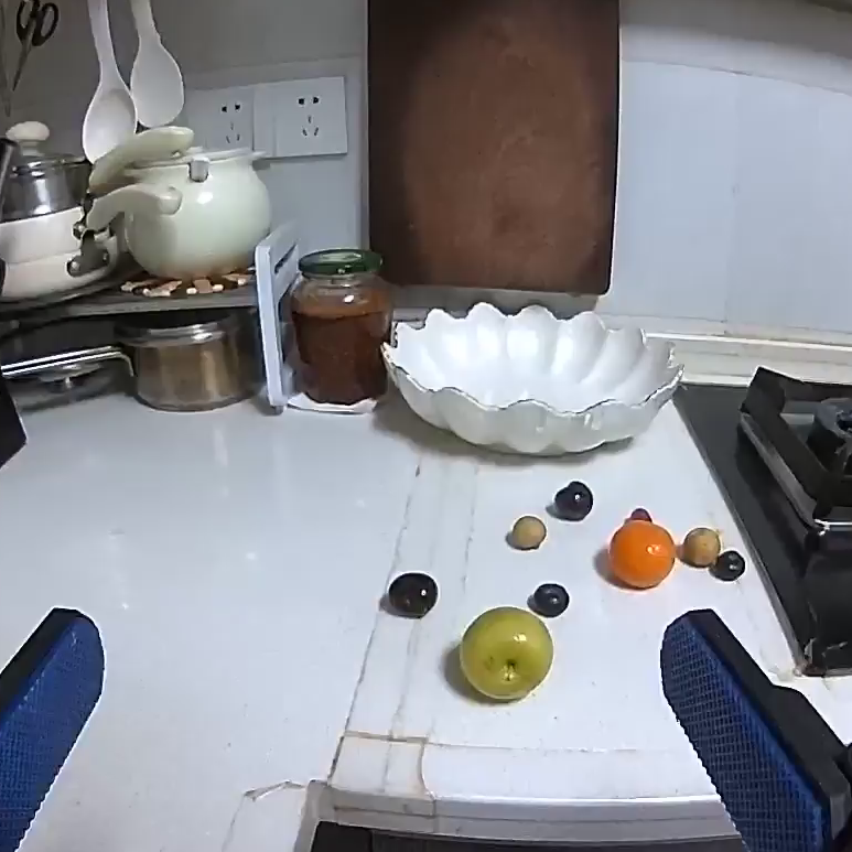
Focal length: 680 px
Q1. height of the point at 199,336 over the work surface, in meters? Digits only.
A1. 0.085

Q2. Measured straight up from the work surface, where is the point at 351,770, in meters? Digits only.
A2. 0.000

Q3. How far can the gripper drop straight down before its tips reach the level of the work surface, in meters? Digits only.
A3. 0.189

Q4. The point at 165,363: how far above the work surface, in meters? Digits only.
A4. 0.056

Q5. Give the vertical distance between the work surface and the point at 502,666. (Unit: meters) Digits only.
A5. 0.029

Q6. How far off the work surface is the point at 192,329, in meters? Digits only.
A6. 0.092

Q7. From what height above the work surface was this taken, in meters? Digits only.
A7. 0.275

